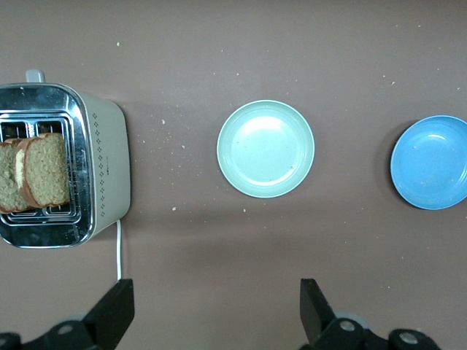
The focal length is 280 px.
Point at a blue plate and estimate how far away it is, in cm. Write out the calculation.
Position in the image: (428, 160)
Edge pixels: (428, 117), (428, 208)
Size in the image = 208 - 117 = 91 px
Physical size ~ 19.3 cm
Distance from the camera = focal length * physical size / size in the image = 280 * 19.3 / 91 = 59.4 cm
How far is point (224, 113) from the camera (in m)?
0.591
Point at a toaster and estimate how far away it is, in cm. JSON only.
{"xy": [36, 107], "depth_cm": 40.5}
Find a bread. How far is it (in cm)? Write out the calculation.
Position in the image: (41, 174)
Edge pixels: (37, 137), (45, 207)
Size in the image = sqrt((45 - 37)**2 + (207 - 137)**2) = 70 px
Physical size ~ 9.9 cm
Distance from the camera = focal length * physical size / size in the image = 280 * 9.9 / 70 = 39.6 cm
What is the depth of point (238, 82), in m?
0.584
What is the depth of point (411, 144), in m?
0.600
